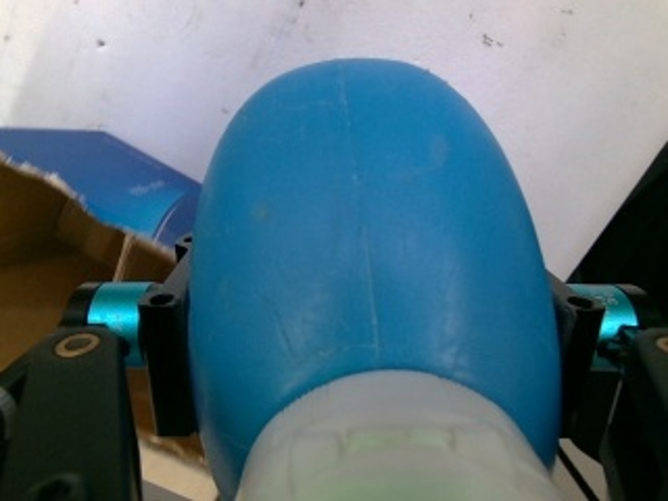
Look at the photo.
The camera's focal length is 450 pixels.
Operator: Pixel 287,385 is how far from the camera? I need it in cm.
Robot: about 6.5 cm
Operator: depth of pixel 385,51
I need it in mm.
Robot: about 331 mm
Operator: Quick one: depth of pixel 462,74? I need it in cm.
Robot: about 33.8 cm
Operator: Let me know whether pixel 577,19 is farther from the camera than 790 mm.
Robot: no
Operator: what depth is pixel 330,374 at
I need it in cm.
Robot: about 6.4 cm
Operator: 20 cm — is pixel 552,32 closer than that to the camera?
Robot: no
